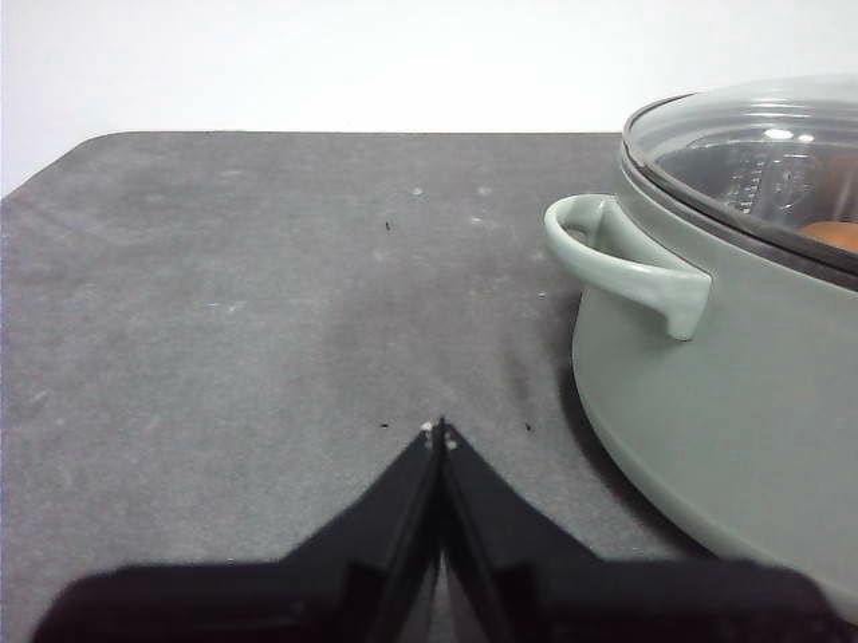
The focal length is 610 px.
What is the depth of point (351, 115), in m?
0.72
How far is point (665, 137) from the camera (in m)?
0.29
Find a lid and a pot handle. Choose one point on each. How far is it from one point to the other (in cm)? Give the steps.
Lid: pixel (760, 154), depth ≈ 31.8 cm
Pot handle: pixel (672, 287), depth ≈ 19.2 cm
Gap in the image plane ≈ 12.1 cm
Depth gap = 31.8 − 19.2 = 12.6 cm
Total distance = √(gap in the image plane² + depth gap²) = √(12.1² + 12.6²) = 17.5 cm
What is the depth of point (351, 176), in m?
0.60
